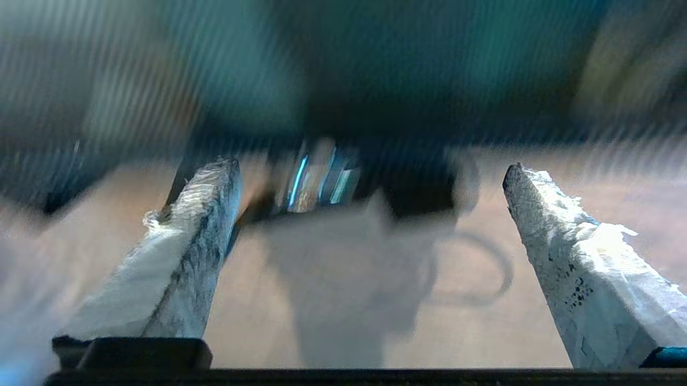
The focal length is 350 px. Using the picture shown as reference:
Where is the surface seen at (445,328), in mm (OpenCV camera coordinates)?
(85, 112, 294)

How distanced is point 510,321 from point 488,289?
0.039 m

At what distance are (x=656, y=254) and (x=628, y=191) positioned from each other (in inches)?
2.18

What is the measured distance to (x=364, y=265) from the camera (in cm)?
27.6

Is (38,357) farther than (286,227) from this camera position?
Yes

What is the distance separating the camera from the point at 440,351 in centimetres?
30.9

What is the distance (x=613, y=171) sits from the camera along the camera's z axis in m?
0.212

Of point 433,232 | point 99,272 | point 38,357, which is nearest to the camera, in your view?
point 433,232

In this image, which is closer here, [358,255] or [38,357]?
[358,255]

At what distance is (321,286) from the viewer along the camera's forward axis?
0.295 metres

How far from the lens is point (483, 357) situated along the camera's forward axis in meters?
0.303

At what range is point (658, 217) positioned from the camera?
21.7 centimetres

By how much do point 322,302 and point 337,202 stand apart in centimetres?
10.4

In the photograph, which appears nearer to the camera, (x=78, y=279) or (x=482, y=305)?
(x=482, y=305)

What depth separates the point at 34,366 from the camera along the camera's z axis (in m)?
0.445

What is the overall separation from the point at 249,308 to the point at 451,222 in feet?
0.658

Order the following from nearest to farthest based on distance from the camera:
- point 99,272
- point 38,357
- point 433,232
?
point 433,232
point 99,272
point 38,357

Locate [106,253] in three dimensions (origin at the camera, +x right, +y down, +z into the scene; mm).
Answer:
(-221, 53, 319)

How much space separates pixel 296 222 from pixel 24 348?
1.407 ft

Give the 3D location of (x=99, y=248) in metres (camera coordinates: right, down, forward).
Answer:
(-0.227, 0.048, 0.318)

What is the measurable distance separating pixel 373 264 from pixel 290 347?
0.459 ft

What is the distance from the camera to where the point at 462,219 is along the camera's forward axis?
0.796ft

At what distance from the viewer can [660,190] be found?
209 millimetres
